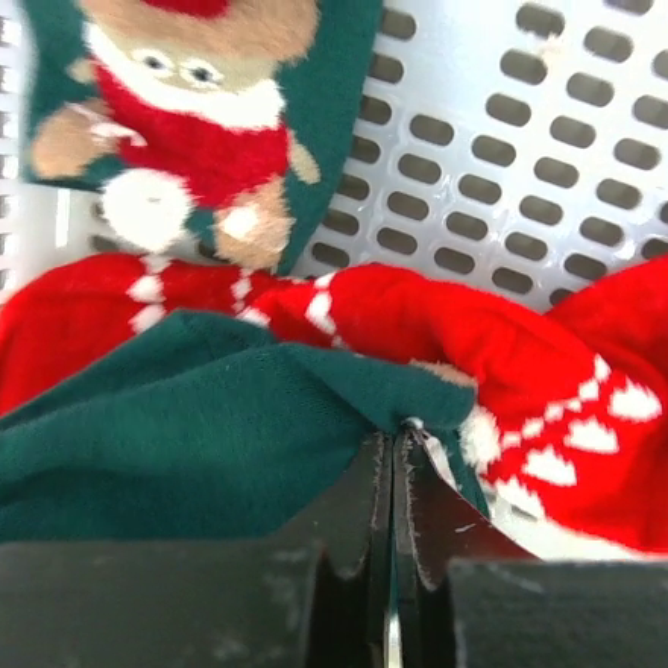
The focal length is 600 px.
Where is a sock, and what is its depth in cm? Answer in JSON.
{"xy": [202, 113], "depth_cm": 13.1}
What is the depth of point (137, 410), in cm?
12.7
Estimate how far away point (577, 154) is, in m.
0.140
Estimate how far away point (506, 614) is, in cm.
3.2
